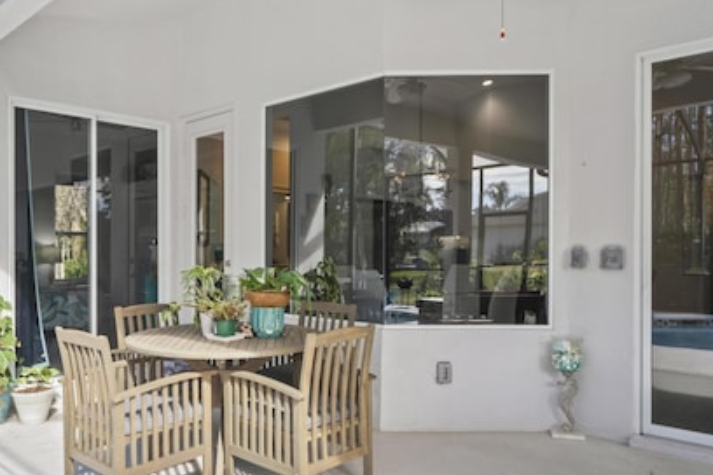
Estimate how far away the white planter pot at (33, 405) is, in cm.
429.7
